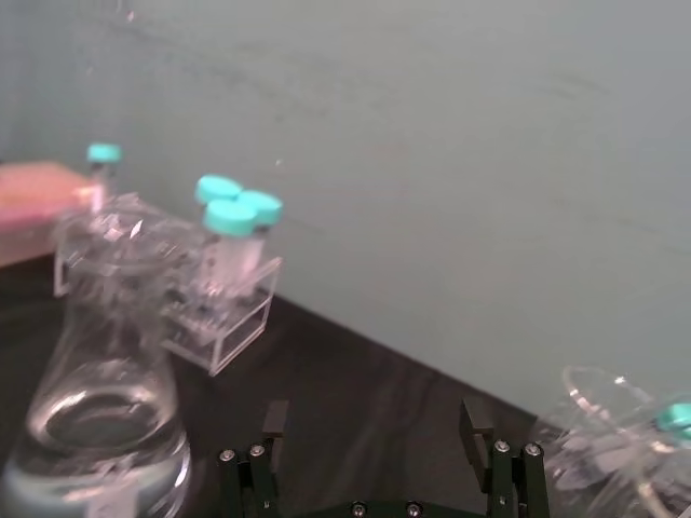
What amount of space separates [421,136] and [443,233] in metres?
0.151

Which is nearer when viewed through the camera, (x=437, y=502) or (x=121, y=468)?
(x=121, y=468)

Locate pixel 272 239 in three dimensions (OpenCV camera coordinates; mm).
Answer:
(-129, -37, 760)

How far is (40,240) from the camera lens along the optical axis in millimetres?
371

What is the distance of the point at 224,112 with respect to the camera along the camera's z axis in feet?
2.333

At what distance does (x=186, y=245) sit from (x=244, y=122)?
41.8 cm

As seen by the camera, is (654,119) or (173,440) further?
(654,119)

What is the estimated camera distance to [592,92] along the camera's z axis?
21.27 inches

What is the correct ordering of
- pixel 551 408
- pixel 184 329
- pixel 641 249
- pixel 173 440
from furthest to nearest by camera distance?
pixel 551 408, pixel 641 249, pixel 184 329, pixel 173 440

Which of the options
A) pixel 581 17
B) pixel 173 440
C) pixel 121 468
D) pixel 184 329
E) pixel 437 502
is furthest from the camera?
pixel 581 17

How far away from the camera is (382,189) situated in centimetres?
66.7

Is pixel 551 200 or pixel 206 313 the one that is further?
pixel 551 200

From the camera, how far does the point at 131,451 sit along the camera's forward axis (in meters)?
0.174

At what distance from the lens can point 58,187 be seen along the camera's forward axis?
0.396 meters

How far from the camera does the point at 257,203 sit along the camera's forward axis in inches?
12.58

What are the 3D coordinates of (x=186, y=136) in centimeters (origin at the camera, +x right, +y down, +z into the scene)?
(-28.1, -21.9, 75.0)

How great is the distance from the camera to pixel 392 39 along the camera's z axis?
0.594m

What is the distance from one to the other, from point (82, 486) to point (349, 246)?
577 millimetres

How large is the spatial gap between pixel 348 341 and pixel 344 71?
16.53 inches

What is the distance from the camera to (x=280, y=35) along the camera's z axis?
25.23 inches

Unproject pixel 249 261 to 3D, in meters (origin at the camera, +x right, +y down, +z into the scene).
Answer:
(-0.072, 0.001, 0.325)

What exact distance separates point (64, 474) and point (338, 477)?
180mm

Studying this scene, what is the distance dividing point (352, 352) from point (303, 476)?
133 mm
